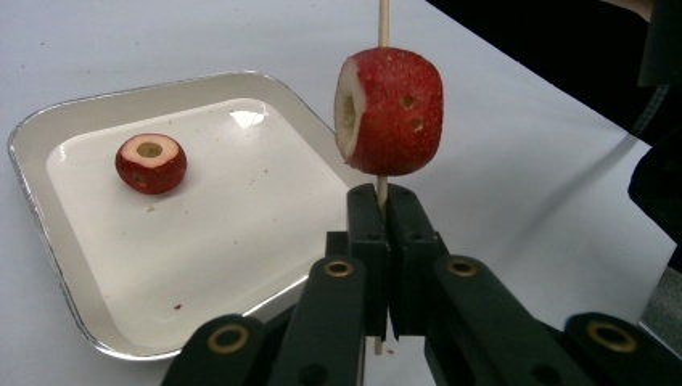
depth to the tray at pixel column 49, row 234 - 5 in
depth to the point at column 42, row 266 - 6 in
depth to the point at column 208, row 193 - 7 in
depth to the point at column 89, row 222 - 6 in
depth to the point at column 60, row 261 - 5 in
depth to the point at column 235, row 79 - 9 in
